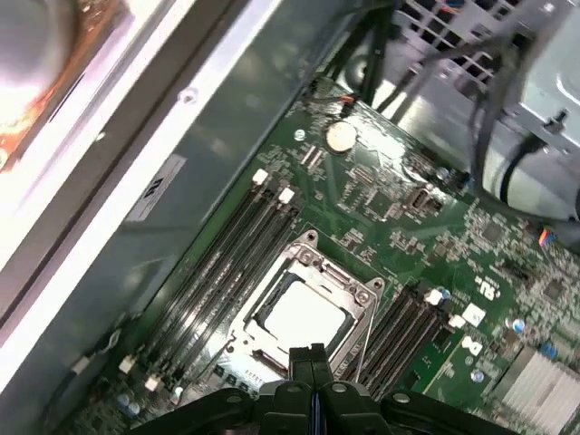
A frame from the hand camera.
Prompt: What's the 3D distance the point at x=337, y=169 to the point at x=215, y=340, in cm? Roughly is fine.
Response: 14 cm

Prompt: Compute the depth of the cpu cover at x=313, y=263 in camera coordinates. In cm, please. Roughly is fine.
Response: 24 cm

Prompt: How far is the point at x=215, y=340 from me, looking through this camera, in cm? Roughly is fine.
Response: 24 cm

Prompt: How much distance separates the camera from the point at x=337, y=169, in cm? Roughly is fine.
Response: 25 cm

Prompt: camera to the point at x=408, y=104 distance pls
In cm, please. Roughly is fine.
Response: 26 cm

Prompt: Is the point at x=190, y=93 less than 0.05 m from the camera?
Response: no

